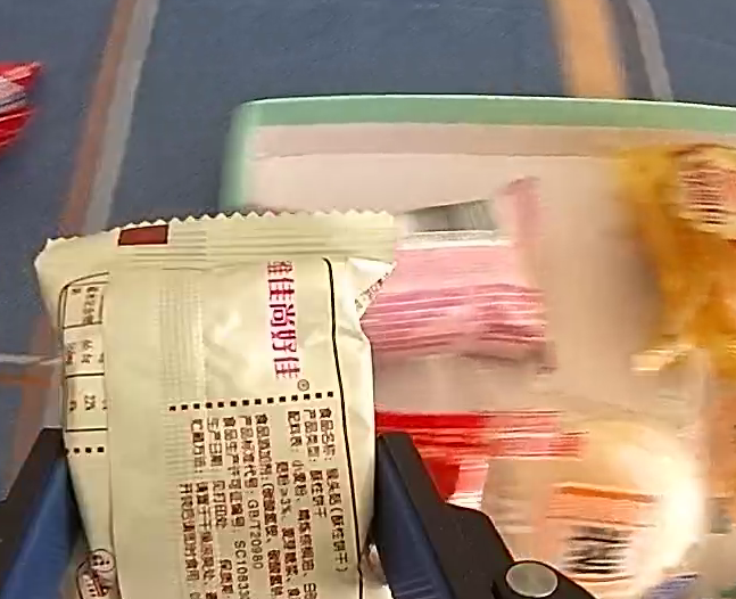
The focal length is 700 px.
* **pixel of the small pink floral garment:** no small pink floral garment visible
* **yellow bag (x, y):** [710, 246]
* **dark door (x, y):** no dark door in this image
* **green-rimmed box position in the image:** [545, 112]
* **pixel [499, 147] distance from pixel [709, 306]:** 104 mm
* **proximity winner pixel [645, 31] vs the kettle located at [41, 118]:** not found
